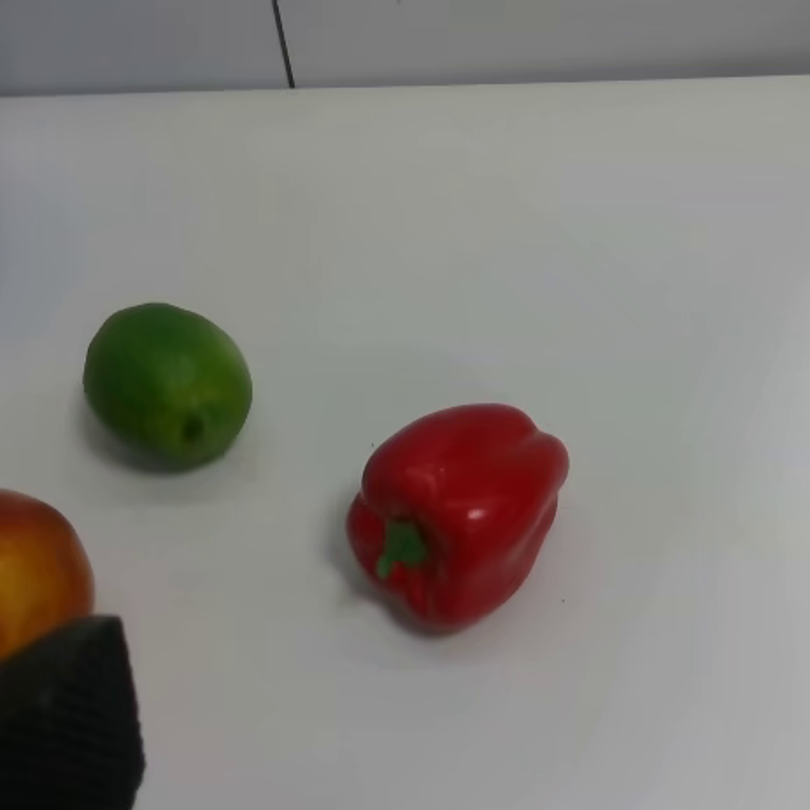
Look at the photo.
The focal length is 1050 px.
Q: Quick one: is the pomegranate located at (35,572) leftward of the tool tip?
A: yes
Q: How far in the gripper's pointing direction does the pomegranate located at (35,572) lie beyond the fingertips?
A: 219mm
